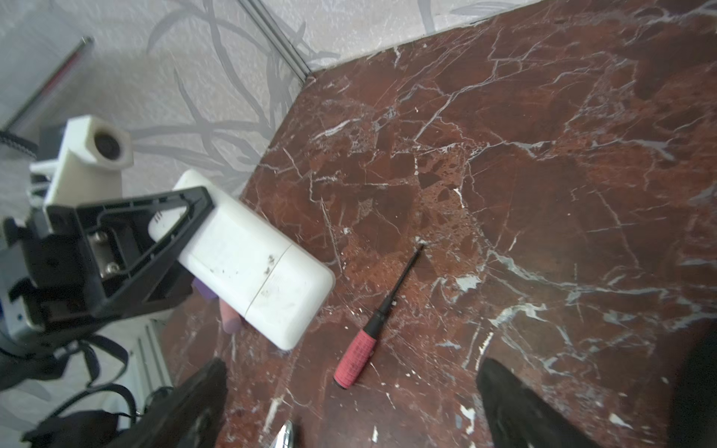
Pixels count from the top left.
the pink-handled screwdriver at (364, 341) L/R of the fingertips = right
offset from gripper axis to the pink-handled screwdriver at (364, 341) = right: 1.8 cm / down: 12.7 cm
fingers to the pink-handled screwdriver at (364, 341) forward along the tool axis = 11.9 cm
